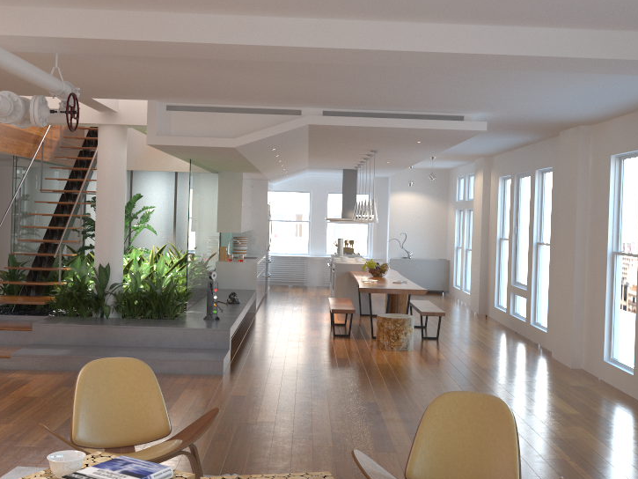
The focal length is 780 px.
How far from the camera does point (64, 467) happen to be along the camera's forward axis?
3168mm

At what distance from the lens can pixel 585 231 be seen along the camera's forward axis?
28.4 ft

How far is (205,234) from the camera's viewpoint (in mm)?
11350

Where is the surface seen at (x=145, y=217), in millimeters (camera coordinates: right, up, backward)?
(-2781, 362, -12566)

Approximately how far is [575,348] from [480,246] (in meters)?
4.87

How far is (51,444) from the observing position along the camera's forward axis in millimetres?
5376

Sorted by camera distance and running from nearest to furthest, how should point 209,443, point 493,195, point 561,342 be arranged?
point 209,443 → point 561,342 → point 493,195

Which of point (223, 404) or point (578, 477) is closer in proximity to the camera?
point (578, 477)

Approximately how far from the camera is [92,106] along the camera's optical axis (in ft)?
27.7

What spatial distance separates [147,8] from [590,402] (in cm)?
512

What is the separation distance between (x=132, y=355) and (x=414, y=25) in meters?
4.72

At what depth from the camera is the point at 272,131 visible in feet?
25.6

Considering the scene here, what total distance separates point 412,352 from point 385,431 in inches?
139

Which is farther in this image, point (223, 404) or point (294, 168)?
point (294, 168)

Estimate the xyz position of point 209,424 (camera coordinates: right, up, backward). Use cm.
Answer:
(-58, -99, -419)

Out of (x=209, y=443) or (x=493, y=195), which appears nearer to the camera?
(x=209, y=443)

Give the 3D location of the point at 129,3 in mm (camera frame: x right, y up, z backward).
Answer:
(-1086, 1357, -4467)

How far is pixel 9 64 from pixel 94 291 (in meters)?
5.03

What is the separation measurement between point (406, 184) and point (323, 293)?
3167 mm

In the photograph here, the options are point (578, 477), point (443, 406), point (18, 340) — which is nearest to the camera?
point (443, 406)

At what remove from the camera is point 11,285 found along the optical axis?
989 centimetres

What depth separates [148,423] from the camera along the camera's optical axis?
177 inches

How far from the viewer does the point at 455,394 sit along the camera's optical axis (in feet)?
13.2
